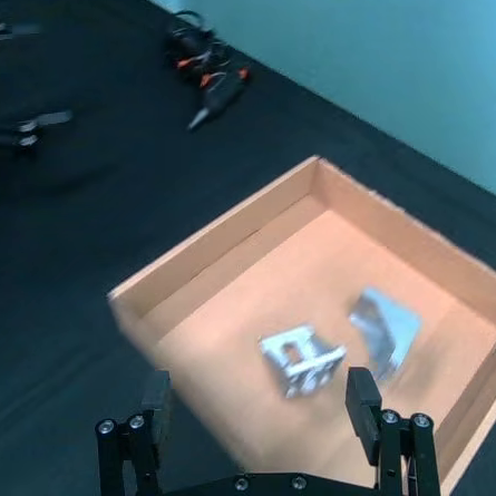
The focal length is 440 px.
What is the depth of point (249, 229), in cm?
34.4
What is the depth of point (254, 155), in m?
0.419
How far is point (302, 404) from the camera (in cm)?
26.7
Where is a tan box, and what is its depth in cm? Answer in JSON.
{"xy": [287, 261], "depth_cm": 33.8}
